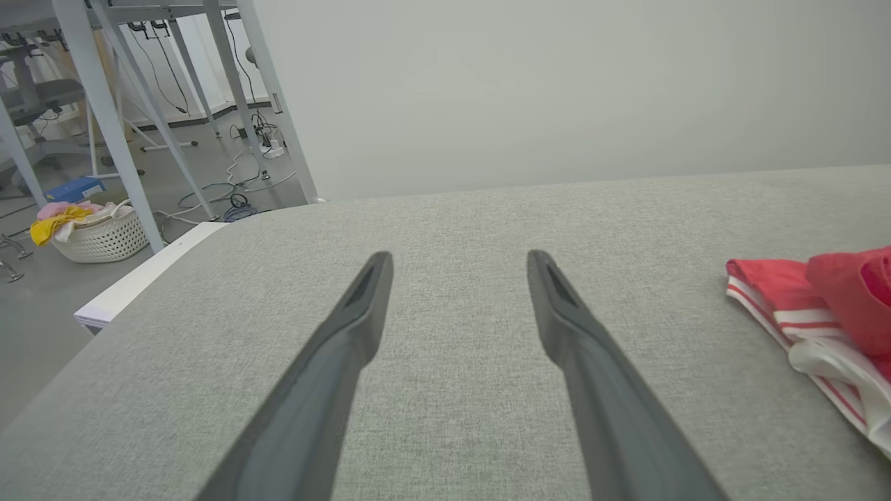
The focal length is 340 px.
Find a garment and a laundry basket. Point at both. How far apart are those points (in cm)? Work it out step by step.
Garment: pixel (75, 211), depth ≈ 105.7 cm
Laundry basket: pixel (103, 242), depth ≈ 101.8 cm
Gap in the image plane ≈ 17.8 cm
Depth gap = 105.7 - 101.8 = 3.9 cm
Total distance = √(gap in the image plane² + depth gap²) = √(17.8² + 3.9²) = 18.2 cm
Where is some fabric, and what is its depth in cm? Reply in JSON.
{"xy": [462, 425], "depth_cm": 18.3}
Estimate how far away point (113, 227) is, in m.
1.020
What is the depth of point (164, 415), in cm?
20.9
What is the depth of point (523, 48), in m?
0.523
